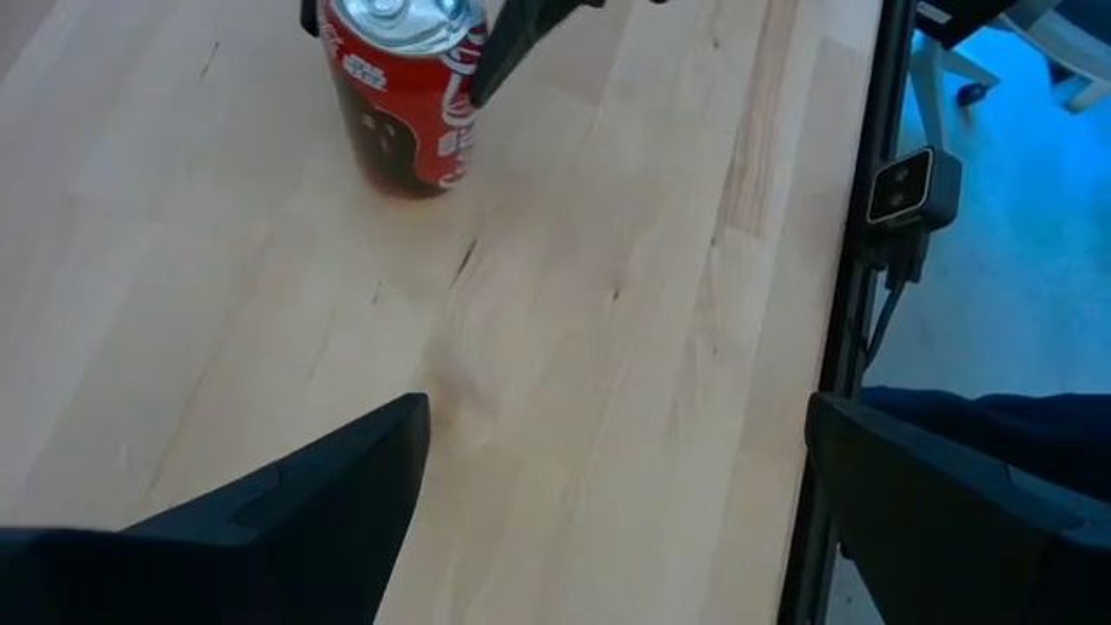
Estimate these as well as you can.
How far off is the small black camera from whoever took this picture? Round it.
About 34 cm

